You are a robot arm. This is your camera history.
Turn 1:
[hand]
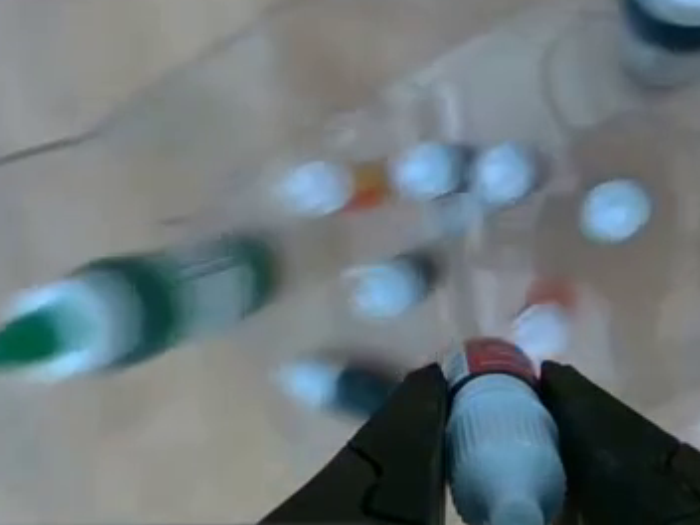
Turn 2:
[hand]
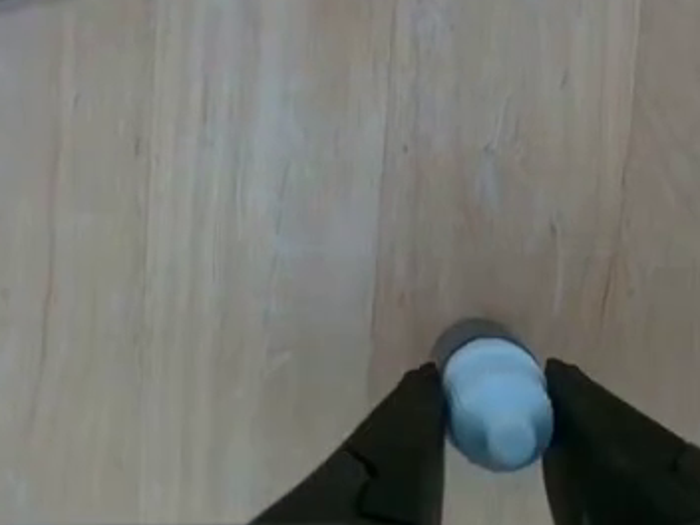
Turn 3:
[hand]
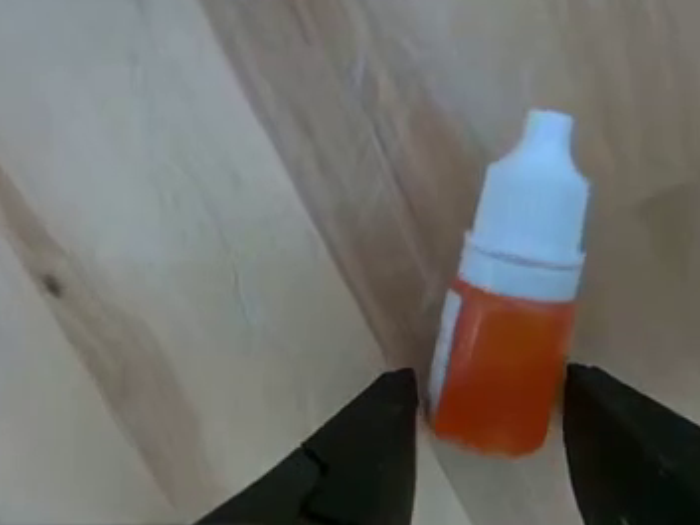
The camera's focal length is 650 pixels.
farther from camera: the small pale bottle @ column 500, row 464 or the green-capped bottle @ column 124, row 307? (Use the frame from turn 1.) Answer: the green-capped bottle
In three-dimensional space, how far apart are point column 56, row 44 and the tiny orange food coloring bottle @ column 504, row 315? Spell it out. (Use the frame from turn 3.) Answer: eight centimetres
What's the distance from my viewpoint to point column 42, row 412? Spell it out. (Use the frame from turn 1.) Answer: thirty-four centimetres
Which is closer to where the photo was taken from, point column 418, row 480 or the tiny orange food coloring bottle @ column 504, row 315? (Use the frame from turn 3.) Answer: the tiny orange food coloring bottle @ column 504, row 315
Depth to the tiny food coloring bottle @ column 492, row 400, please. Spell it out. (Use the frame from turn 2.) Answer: nine centimetres
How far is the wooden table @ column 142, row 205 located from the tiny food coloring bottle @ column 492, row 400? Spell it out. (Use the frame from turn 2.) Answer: eight centimetres
